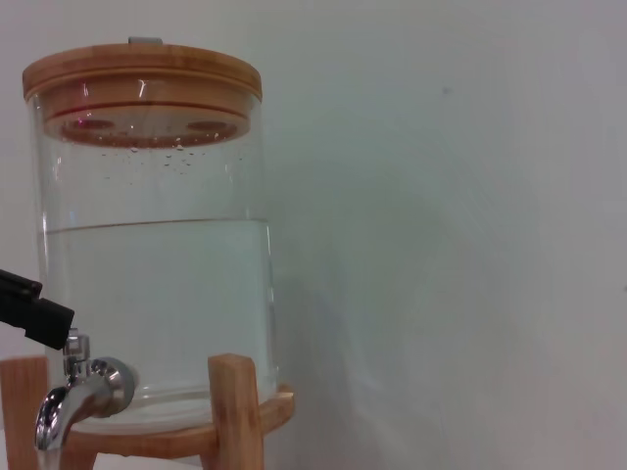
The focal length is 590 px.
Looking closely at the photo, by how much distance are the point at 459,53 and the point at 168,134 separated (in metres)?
0.221

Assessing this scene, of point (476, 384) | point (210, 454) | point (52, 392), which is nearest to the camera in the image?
point (52, 392)

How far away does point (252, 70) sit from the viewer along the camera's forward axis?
15.19 inches

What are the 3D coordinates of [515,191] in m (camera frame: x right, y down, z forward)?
(0.136, -0.032, 0.415)

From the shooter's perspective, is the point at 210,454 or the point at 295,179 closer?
the point at 210,454

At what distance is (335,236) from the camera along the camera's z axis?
49.5 centimetres

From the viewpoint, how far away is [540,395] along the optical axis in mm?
411

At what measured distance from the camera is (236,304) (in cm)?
36.8

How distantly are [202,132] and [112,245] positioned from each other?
0.087 metres

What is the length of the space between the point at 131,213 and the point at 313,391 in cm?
24.5

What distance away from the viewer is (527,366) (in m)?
0.415

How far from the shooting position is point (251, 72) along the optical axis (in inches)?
15.20

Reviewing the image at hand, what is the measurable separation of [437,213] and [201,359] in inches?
8.06

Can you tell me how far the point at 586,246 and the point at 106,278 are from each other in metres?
0.302

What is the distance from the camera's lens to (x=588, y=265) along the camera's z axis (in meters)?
0.392

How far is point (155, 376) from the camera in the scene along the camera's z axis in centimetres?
35.0

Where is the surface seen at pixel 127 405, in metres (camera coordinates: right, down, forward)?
(-0.111, 0.097, 0.344)

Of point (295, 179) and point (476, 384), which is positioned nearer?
point (476, 384)

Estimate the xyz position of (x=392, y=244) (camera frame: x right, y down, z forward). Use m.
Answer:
(0.057, 0.005, 0.467)

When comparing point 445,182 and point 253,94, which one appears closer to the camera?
point 253,94

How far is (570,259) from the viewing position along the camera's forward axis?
1.305 ft

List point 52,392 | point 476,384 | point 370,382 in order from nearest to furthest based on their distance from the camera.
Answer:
1. point 52,392
2. point 476,384
3. point 370,382

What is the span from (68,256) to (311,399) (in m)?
0.251
